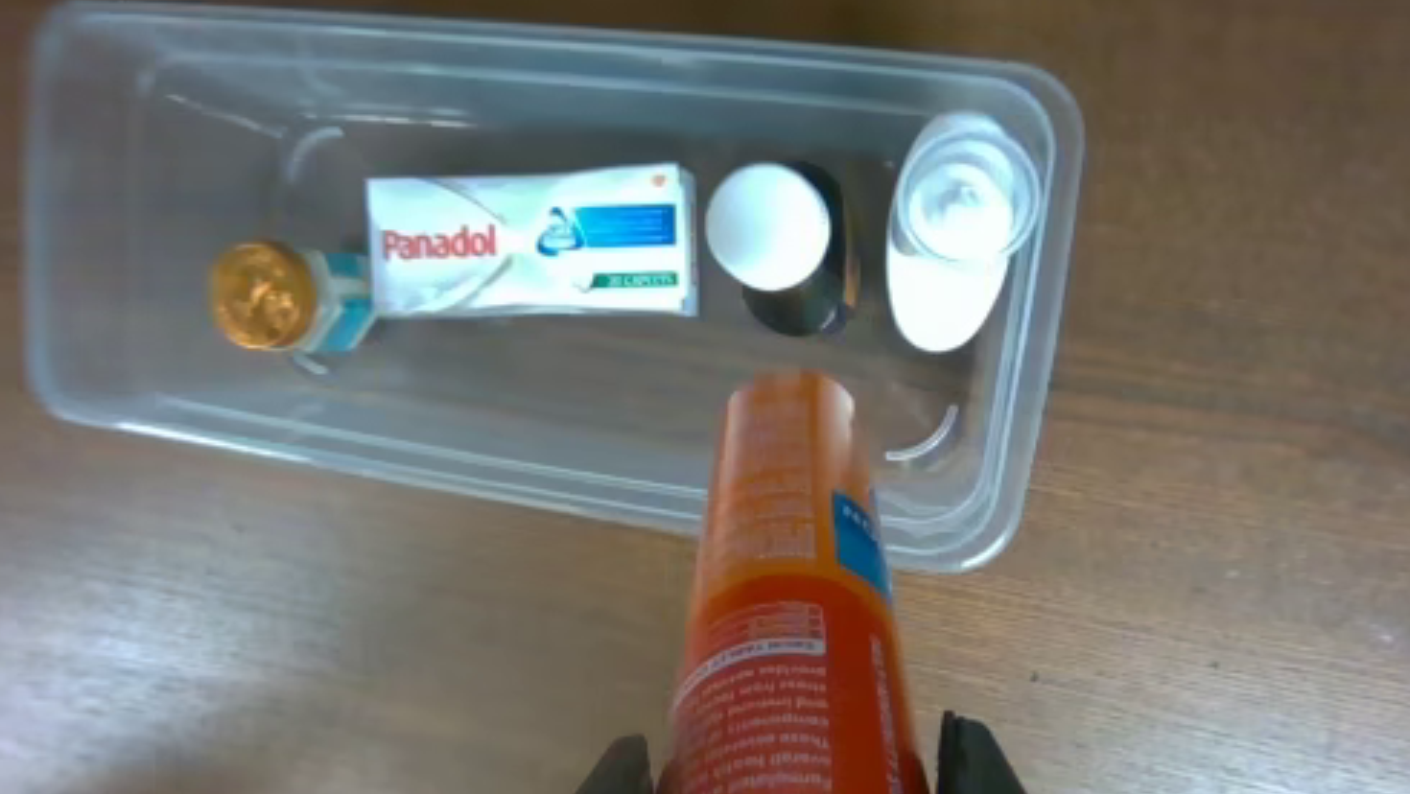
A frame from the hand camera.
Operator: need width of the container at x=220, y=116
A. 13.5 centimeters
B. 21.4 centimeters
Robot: A
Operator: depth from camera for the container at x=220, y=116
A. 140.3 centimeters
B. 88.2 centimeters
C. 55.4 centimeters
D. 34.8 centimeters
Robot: D
